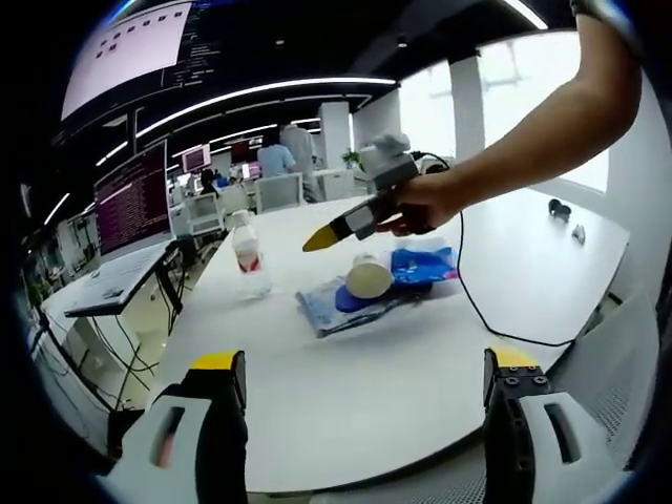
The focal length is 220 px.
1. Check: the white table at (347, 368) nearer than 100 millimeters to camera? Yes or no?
No
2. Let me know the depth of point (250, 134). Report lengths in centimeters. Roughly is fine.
Looks like 504 centimeters.
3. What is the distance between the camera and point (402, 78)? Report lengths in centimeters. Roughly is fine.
Its depth is about 341 centimeters.
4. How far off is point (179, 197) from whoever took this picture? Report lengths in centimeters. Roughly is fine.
Approximately 380 centimeters.
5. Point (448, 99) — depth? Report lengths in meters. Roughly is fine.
Somewhere near 2.65 meters.
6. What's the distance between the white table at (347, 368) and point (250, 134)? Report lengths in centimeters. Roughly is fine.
Somewhere around 673 centimeters.
